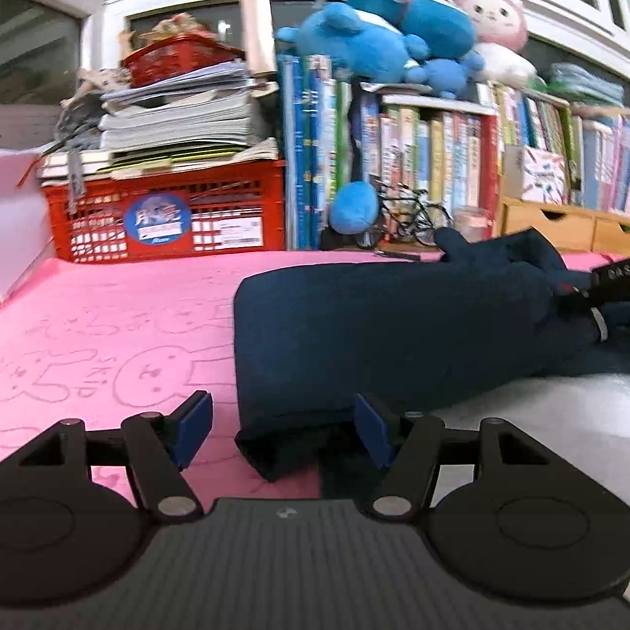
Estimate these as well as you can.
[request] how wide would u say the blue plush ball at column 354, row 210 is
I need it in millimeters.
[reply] about 65 mm
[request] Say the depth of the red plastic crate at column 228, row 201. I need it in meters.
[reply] about 0.483 m
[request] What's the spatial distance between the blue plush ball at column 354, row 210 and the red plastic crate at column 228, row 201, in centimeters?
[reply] about 17.0 cm
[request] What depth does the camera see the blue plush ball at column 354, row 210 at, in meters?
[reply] about 0.473 m
